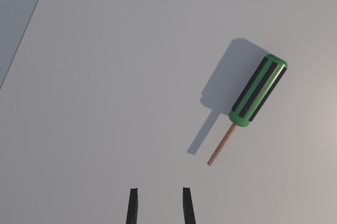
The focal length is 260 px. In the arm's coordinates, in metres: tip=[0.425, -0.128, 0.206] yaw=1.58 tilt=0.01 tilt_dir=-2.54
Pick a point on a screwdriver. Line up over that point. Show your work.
Screwdriver: pixel (253, 96)
Going straight down, the gripper lands at: (159, 114)
Gap right in the image ~ 0.090 m
Gap up in the image ~ 0.028 m
Image right, in the arm's axes = (cos(yaw), sin(yaw)) = (cos(1.58), sin(1.58)) = (-0.009, 1.000)
Image up, in the arm's axes = (-sin(yaw), cos(yaw)) = (-1.000, -0.009)
Move = gap right * image right + gap up * image up = 0.090 * (-0.009, 1.000) + 0.028 * (-1.000, -0.009) = (-0.029, 0.090) m
Goal = tip + move = (0.425, -0.128) + (-0.029, 0.090) = (0.396, -0.038) m
Distance to move = sqrt((-0.029)**2 + 0.090**2) = 0.095 m
Lined up before the move (within 0.02 m)? 0.095 >= 0.02, so no
